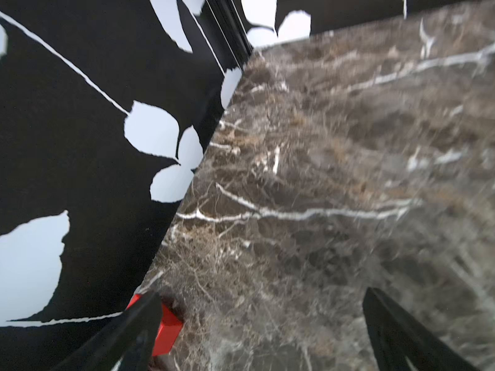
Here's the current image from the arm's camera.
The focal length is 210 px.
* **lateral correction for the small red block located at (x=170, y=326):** left
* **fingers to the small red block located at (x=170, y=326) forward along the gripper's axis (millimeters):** 64
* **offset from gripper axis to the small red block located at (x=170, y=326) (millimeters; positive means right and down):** [-90, 133]
